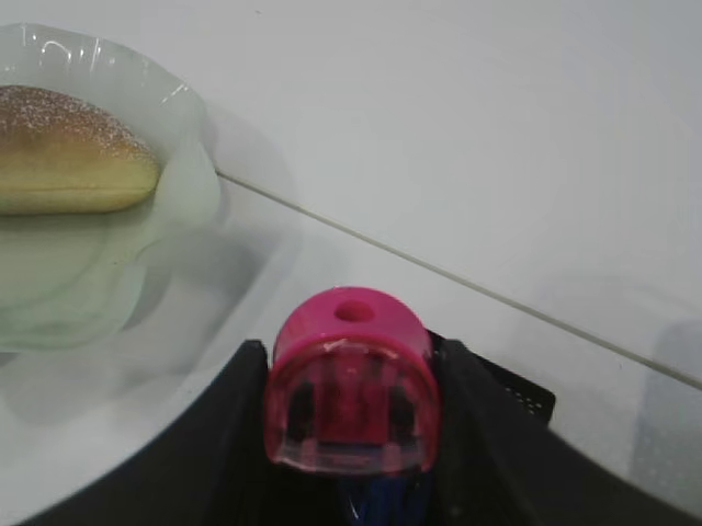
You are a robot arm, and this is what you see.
- how far is the surface at x=362, y=63 from the pink pencil sharpener at pixel x=351, y=384 in real life
a. 352 mm
b. 732 mm
c. 507 mm
d. 1055 mm
- a.
- how far is the surface at x=555, y=391 from the surface at x=67, y=390 in real life
a. 113 mm
b. 334 mm
c. 162 mm
d. 233 mm
- d.
- how far is the surface at x=496, y=315 from the surface at x=89, y=16 in real life
a. 371 mm
b. 145 mm
c. 232 mm
- a.
- how far is the surface at x=584, y=316 from the surface at x=658, y=173 in real life
a. 100 mm
b. 141 mm
- b.
